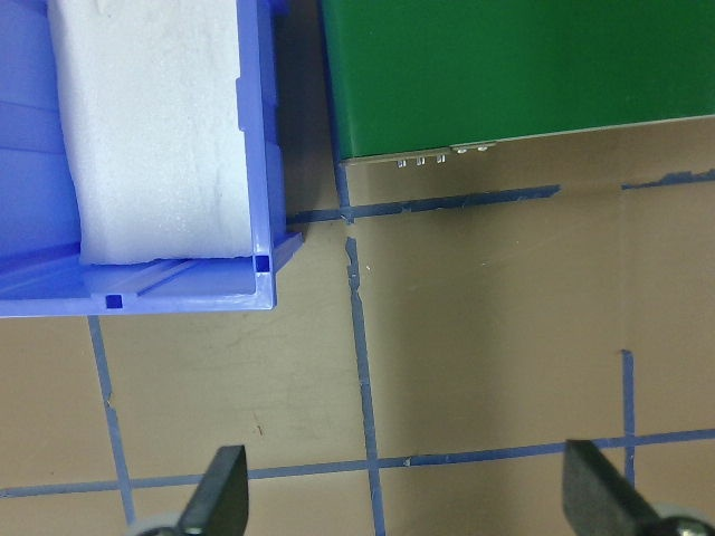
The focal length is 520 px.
Which way, and how far, should the hand shift sideways to be centered on the foam near (150, 67)? No need to be exact. Say it as you would aloud. seven inches left
Which way, and how far, should the hand shift sideways to be centered on the glossy blue plastic bin near (46, 281)? No need to be exact. Say it as you would aloud. nine inches left
Measured only along the gripper's pointing direction, how far away from the fingertips is the glossy blue plastic bin near (46, 281)? No need to be exact. Say it as you would aloud. eight inches
To point directly at the glossy blue plastic bin near (46, 281), which way does the arm need to shift in the wrist camera view, upward or downward? up
